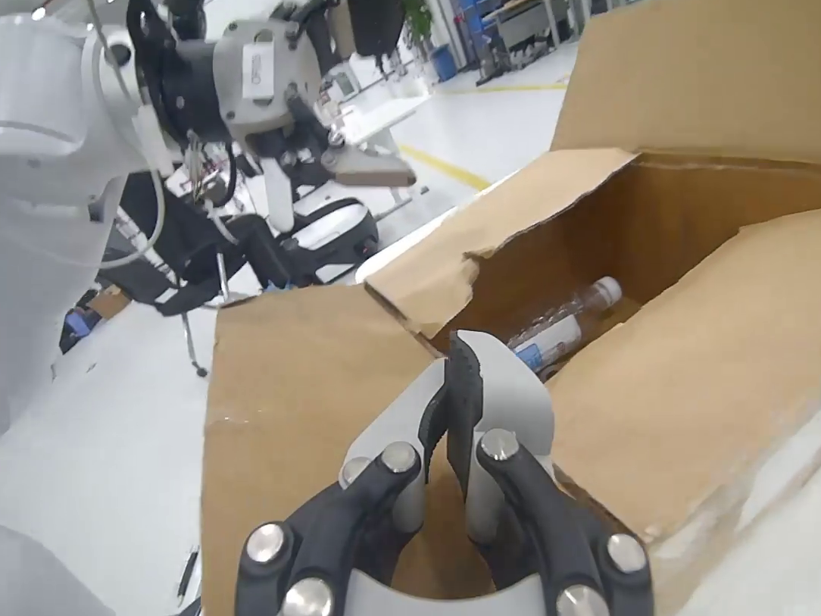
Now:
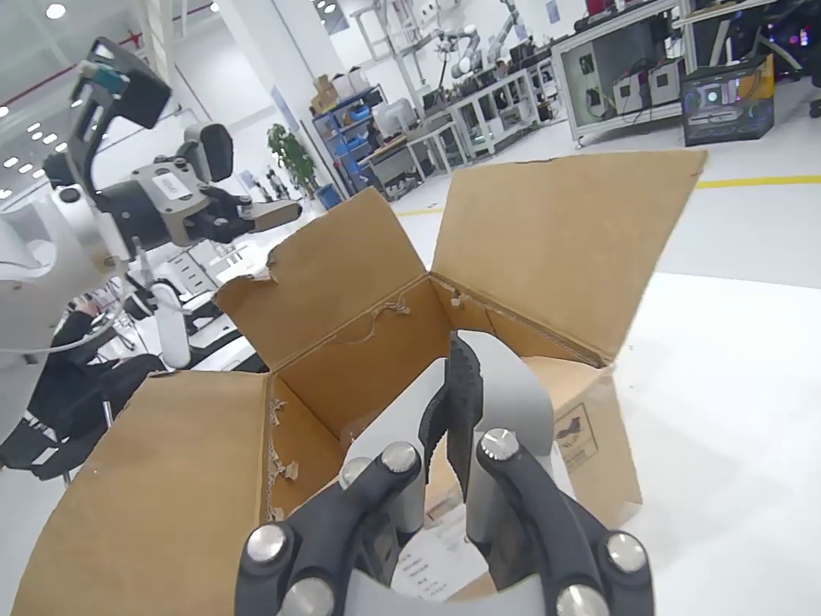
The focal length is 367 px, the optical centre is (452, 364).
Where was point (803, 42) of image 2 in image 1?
out of view
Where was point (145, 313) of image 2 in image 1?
[255, 171]
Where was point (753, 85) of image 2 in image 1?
out of view
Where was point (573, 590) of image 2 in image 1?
on the gripper
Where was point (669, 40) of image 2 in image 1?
out of view
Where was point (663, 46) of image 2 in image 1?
out of view
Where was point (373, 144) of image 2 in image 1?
out of view
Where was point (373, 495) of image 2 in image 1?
on the gripper
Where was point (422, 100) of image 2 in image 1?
out of view
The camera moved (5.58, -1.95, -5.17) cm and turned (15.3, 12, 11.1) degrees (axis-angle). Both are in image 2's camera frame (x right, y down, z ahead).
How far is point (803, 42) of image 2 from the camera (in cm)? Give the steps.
Match in image 1: out of view, so can't triangulate
Estimated depth ≈ 226.0 cm
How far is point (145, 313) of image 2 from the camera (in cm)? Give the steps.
Match in image 1: (255, 171)
Lens distortion: too large to triangulate
Estimated depth ≈ 198.5 cm
